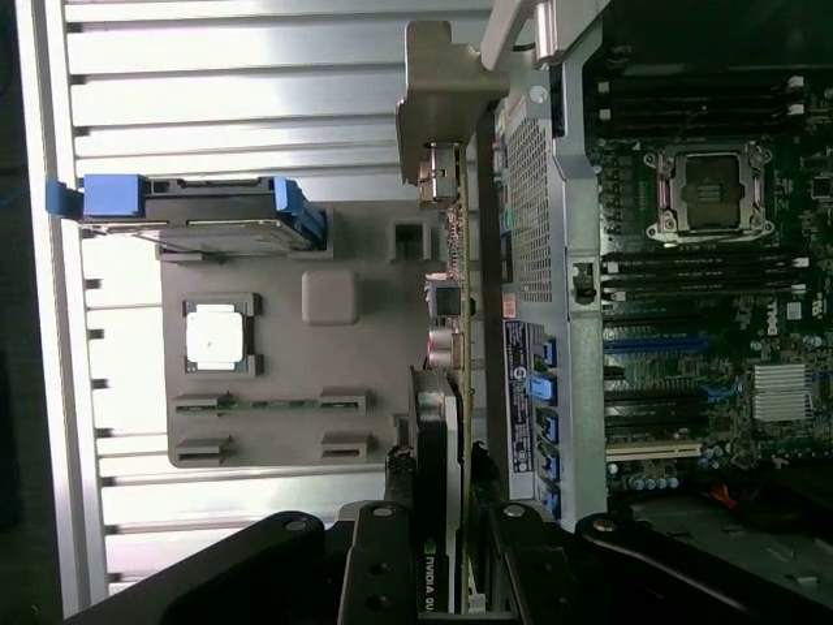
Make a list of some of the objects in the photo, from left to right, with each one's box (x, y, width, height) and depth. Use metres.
green motherboard: [587, 74, 246, 418], 0.394 m
silver cpu processor: [644, 142, 130, 104], 0.394 m

